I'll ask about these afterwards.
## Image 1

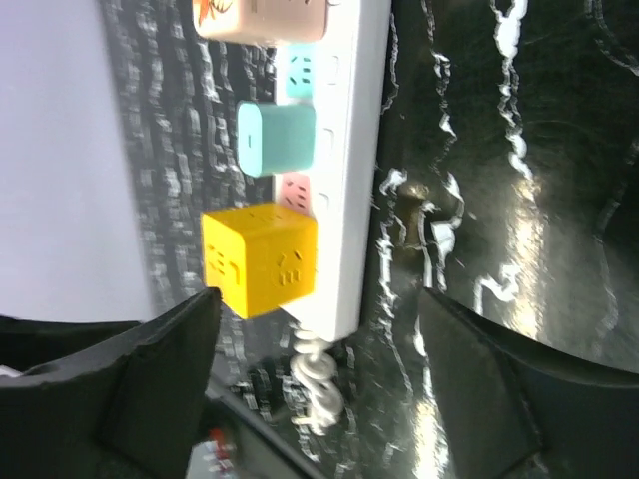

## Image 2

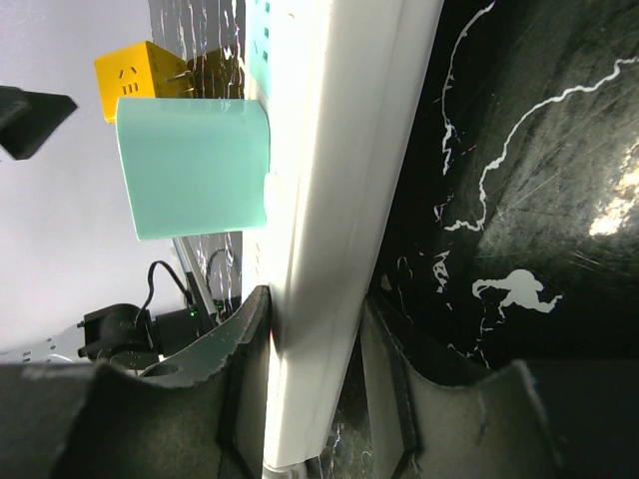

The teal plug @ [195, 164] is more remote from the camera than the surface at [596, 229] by 4.7cm.
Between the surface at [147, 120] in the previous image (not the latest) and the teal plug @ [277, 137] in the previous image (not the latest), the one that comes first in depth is the teal plug @ [277, 137] in the previous image (not the latest).
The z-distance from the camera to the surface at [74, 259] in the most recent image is 76.2cm.
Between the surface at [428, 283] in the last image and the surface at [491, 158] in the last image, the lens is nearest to the surface at [491, 158] in the last image.
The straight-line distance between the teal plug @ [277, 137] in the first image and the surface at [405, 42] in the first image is 9.2cm.
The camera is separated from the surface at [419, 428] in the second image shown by 6.3cm.
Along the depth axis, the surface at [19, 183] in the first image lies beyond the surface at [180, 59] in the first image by 22.0cm.
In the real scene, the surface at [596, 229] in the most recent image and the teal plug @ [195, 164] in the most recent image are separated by 10.6cm, point to point.
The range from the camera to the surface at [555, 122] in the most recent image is 7.8cm.
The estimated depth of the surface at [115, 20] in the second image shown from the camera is 58.2cm.
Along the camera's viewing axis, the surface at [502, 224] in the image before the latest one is 20.1cm out.
